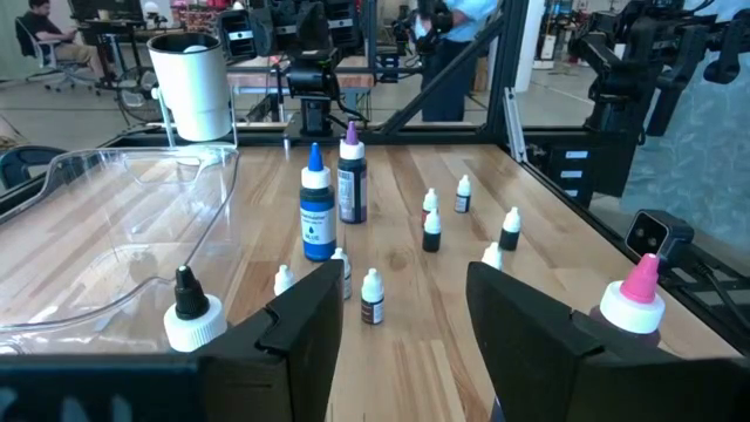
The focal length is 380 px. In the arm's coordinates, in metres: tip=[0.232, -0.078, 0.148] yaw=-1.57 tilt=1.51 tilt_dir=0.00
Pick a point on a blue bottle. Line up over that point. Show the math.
Blue bottle: at (316, 192)
Where the gripper would land: below the picture
Gap right in the picture ≈ -0.068 m
Gap up in the picture ≈ 0.247 m
Picture right, in the arm's axes = (cos(yaw), sin(yaw)) = (cos(-1.57), sin(-1.57)) = (0.001, -1.000)
Picture up, in the arm's axes = (-sin(yaw), cos(yaw)) = (1.000, 0.001)
Move = gap right * picture right + gap up * picture up = -0.068 * (0.001, -1.000) + 0.247 * (1.000, 0.001) = (0.247, 0.068) m
Goal = tip + move = (0.232, -0.078) + (0.247, 0.068) = (0.479, -0.010) m
Length of the move = sqrt(0.247^2 + 0.068^2) = 0.256 m
Lined up to begin with (within 0.02 m)? 0.256 >= 0.02, so no
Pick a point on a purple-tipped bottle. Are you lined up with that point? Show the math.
Purple-tipped bottle: at (353, 164)
Where the gripper would land: below the picture
Gap right in the picture ≈ -0.039 m
Gap up in the picture ≈ 0.329 m
Picture right, in the arm's axes = (cos(yaw), sin(yaw)) = (cos(-1.57), sin(-1.57)) = (0.001, -1.000)
Picture up, in the arm's axes = (-sin(yaw), cos(yaw)) = (1.000, 0.001)
Move = gap right * picture right + gap up * picture up = -0.039 * (0.001, -1.000) + 0.329 * (1.000, 0.001) = (0.329, 0.039) m
Goal = tip + move = (0.232, -0.078) + (0.329, 0.039) = (0.561, -0.039) m
Length of the move = sqrt(0.329^2 + 0.039^2) = 0.331 m
Lined up (within 0.02 m)? 0.331 >= 0.02, so no
